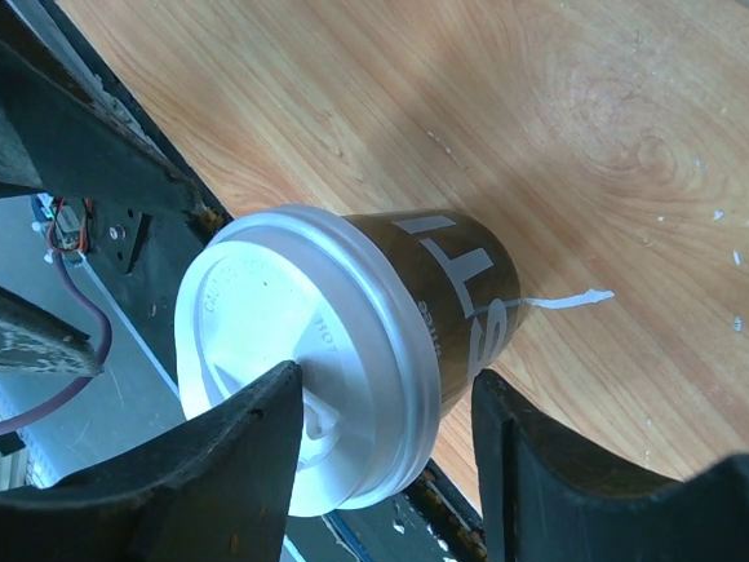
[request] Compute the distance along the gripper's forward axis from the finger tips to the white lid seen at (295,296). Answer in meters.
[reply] approximately 0.005 meters
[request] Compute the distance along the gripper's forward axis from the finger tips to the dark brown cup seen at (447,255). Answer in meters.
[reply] approximately 0.038 meters
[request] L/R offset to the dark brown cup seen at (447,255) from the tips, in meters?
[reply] right: 0.017 meters
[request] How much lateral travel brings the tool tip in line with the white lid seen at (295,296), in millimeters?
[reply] left: 21 millimeters
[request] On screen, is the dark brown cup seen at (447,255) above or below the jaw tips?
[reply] above
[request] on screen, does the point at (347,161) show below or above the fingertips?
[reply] above
